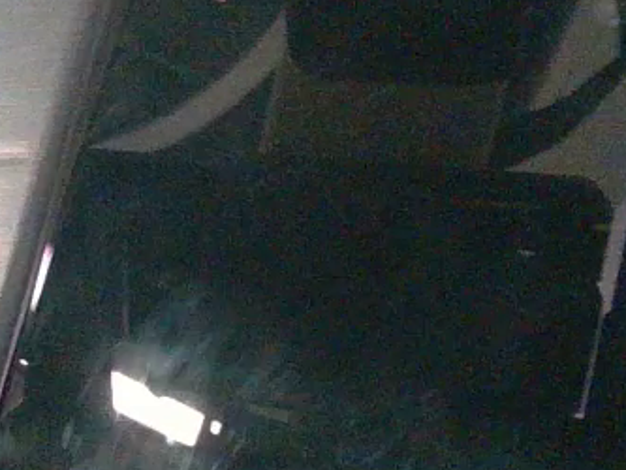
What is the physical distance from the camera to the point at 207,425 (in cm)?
9.5

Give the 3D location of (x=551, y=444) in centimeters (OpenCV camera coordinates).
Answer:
(2.9, 2.6, 9.4)

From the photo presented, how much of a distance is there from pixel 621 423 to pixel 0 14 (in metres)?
0.087

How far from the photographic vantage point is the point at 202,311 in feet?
0.301

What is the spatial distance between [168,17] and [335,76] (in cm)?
2.0

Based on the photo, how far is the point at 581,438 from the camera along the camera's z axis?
94mm

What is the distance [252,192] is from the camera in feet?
0.290

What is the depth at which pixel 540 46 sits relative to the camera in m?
0.084

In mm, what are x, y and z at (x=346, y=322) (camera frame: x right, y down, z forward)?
(4, 11, 92)

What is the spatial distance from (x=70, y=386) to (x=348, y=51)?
0.181 feet

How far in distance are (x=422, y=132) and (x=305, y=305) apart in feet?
0.081

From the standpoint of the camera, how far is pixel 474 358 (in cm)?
9.2

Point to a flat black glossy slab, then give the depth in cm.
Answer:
(371, 307), 9.1 cm

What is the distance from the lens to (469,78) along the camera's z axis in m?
0.085

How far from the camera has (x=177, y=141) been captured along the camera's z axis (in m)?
0.086
